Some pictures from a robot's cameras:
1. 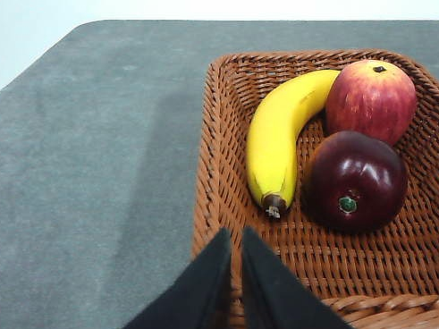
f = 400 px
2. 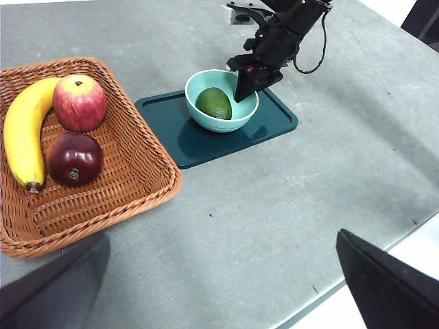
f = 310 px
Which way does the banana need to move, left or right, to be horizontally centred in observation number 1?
Left.

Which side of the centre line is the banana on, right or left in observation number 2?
Left.

